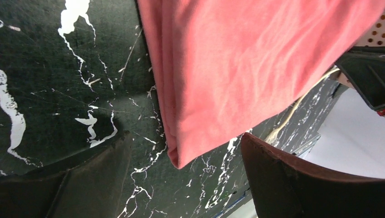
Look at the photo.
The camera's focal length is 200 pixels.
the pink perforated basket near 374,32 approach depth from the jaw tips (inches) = 10.5
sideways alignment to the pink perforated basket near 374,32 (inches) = right by 13.9
